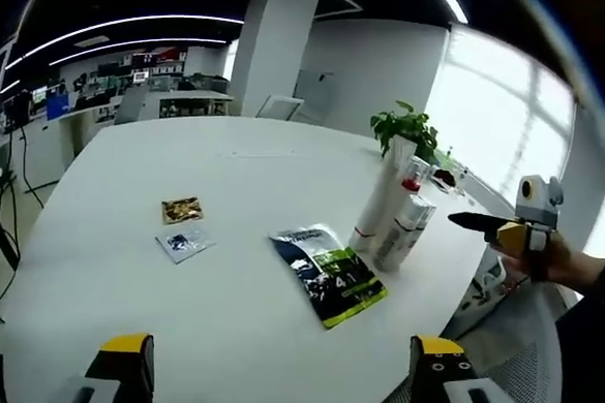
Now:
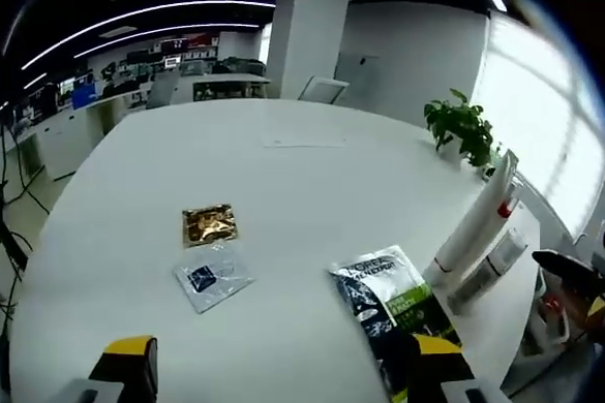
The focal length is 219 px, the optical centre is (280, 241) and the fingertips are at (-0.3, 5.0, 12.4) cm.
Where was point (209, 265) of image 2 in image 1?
[182, 234]
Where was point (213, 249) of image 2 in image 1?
[185, 225]
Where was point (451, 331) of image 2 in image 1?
[375, 281]
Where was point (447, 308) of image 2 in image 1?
[372, 267]
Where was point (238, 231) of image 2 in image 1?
[203, 214]
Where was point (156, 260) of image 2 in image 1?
[141, 233]
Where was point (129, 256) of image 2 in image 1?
[121, 231]
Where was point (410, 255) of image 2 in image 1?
[335, 229]
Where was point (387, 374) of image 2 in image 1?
[316, 303]
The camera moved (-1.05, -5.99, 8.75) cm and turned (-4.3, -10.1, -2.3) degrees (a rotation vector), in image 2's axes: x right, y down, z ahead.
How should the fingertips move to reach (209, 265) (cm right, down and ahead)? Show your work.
Same point in image 1: (182, 234)
Lens distortion: small
Without the rotation = (182, 234) rotated by (4.3, 10.1, 2.3) degrees = (226, 215)
Parallax in y = 215 − 265 = -50 px
Pixels from centre = 215 − 241 = -26 px
Depth = (focal length × move down − pixels from centre × move ahead) / parallax = (219 × (-5.99) − (-26) × 8.75) / (-50) = (-1311.81 − (-227.5)) / (-50) = -1084.31 / (-50) = 21.7 cm
Right of the camera ≈ -7.3 cm
Down from the camera ≈ 2.5 cm
From the fingertips = (right, down, depth) − fingertips = (-7.3, 2.5, 21.7) − (-0.3, 5.0, 12.4) = (-7.0, -2.5, 9.3) cm
Between the fingers? no
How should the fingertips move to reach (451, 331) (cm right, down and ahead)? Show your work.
Same point in image 1: (375, 281)
Lens distortion: too large to triangulate
Estimated depth ≈ 17.7 cm
Right of the camera ≈ 19.6 cm
Down from the camera ≈ 10.3 cm
From the fingertips = (right, down, depth) − fingertips = (19.6, 10.3, 17.7) − (-0.3, 5.0, 12.4) = (19.9, 5.3, 5.3) cm
Between the fingers? no
